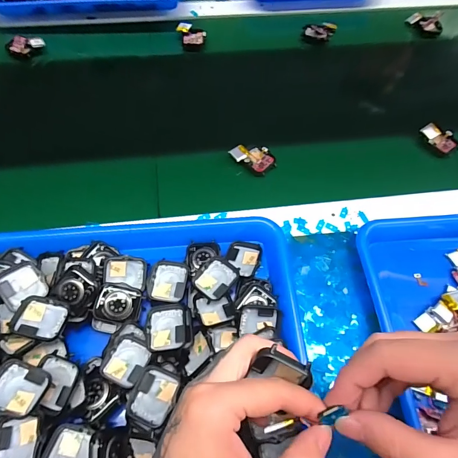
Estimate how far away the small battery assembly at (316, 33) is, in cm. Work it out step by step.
Opposite edges: (300, 34), (335, 32)
True size ≈ 6.0 cm
Size in pixels = √((335 - 300)² + (34 - 32)²) = 35 px
Focal length ≈ 340 px
Distance from the camera = focal length · true size / size in pixels = 340 · 6.0 / 35 = 58.3 cm
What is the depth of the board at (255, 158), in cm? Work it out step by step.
Opposite edges: (237, 145), (272, 168)
True size ≈ 5.5 cm
Size in pixels = √((272 - 237)² + (168 - 145)²) = 42 px
Distance from the camera = focal length · true size / size in pixels = 340 · 5.5 / 42 = 44.5 cm
